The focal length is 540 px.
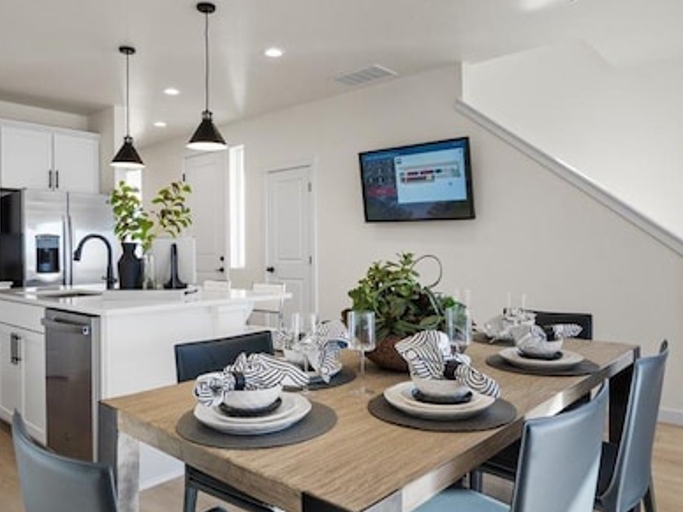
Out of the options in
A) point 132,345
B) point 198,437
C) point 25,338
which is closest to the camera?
point 198,437

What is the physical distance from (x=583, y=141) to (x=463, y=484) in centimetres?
391

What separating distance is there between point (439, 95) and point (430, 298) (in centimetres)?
305

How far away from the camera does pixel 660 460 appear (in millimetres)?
2933

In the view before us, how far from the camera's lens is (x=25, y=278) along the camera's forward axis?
4917 mm

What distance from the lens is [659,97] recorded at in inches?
179

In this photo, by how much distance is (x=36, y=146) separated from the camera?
17.4ft

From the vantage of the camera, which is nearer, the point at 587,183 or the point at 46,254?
the point at 587,183

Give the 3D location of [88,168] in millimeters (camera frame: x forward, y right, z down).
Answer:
(5700, -2674, -935)

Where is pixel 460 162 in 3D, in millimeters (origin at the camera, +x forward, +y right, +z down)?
(4263, 938, -740)

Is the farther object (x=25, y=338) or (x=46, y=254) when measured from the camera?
(x=46, y=254)

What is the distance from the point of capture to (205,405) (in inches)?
49.8

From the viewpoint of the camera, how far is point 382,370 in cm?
177

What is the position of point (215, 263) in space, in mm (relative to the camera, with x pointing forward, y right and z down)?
(6474, -1507, 80)

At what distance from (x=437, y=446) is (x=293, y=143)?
4.72 metres

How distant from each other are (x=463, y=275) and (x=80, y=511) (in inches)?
151

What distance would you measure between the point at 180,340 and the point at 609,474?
2.05 meters

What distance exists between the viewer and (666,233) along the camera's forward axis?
3.46 m

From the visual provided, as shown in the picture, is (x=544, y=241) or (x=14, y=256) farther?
(x=14, y=256)

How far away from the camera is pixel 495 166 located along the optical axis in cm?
417

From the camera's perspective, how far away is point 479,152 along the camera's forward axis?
423cm

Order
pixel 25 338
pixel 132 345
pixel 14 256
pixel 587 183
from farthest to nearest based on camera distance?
pixel 14 256 > pixel 587 183 > pixel 25 338 > pixel 132 345

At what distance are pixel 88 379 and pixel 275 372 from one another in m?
1.72
